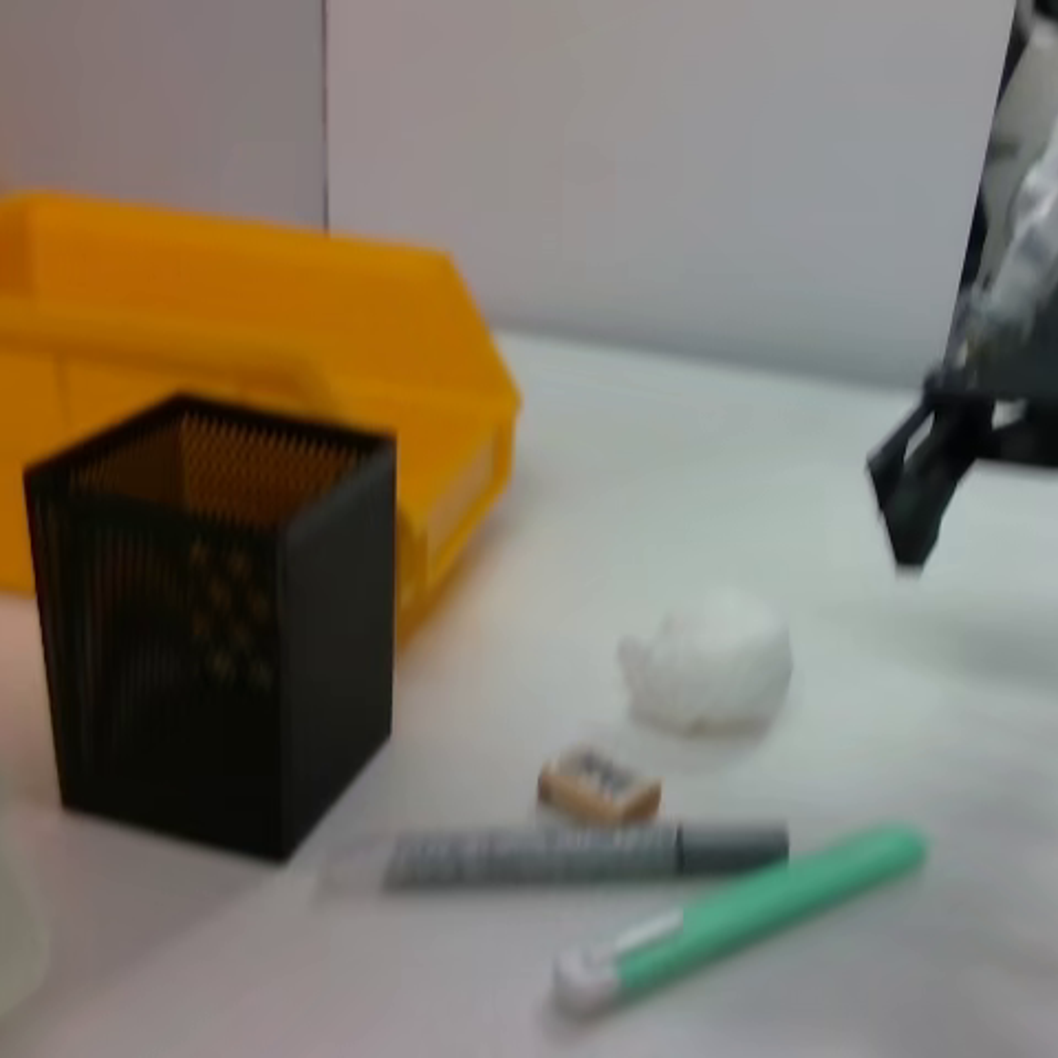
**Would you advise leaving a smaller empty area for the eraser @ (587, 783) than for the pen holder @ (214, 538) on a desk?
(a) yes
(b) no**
(a) yes

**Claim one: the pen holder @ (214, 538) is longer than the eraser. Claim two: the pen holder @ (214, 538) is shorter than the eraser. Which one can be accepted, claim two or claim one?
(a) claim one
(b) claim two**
(a) claim one

